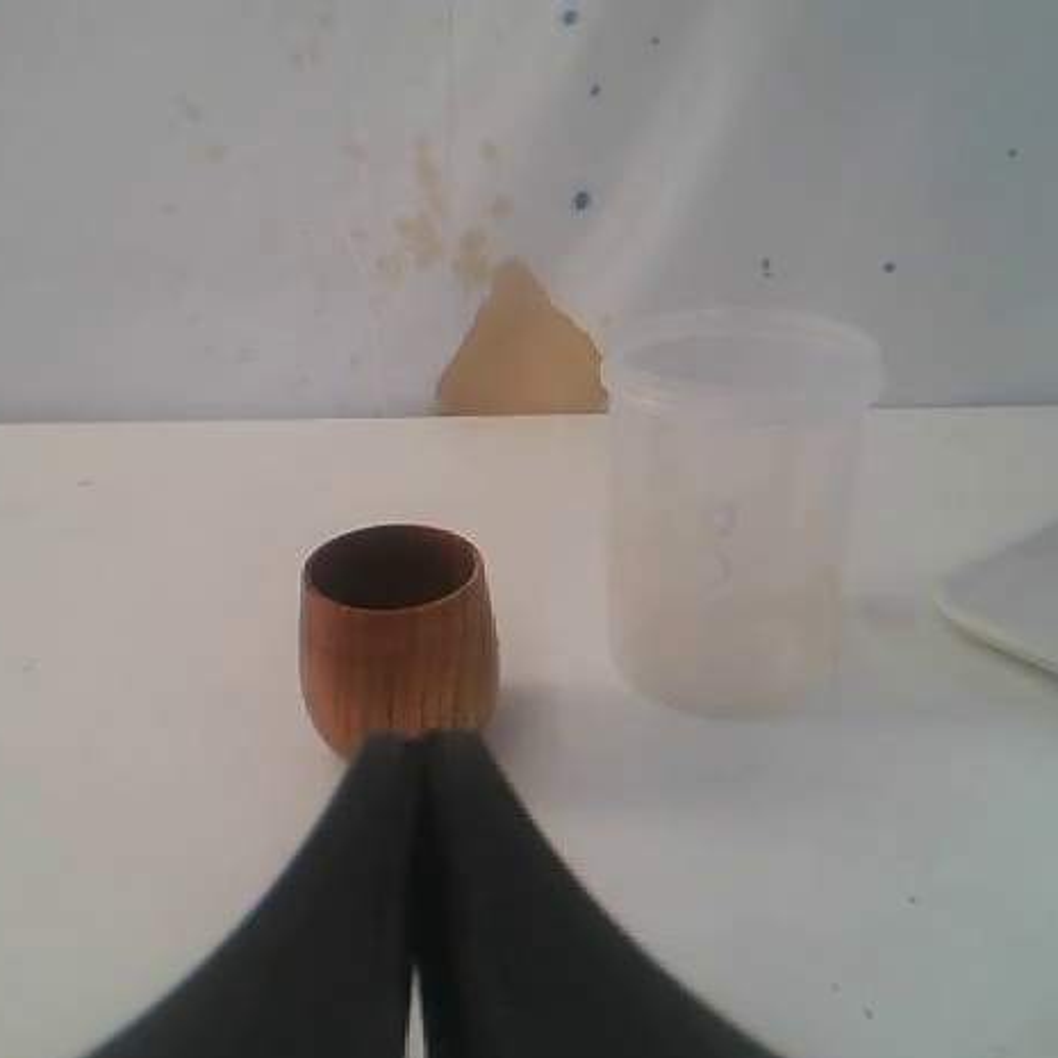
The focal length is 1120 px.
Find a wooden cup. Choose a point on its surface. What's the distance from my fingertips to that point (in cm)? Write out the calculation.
Where the fingertips would meet: pixel (416, 794), depth ≈ 12.0 cm
Wooden cup: pixel (394, 633), depth ≈ 36.6 cm
Ahead = object depth - fingertip depth = 36.6 - 12.0 = 24.6 cm
Right of the fingertips ≈ -0.4 cm
Down from the fingertips ≈ 1.3 cm
Straight-line distance = sqrt(ahead^2 + right^2 + down^2) = sqrt(24.6^2 + (-0.4)^2 + 1.3^2) = 24.6 cm
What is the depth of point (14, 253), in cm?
74.8
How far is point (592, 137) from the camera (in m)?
0.689
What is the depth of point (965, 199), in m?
0.686
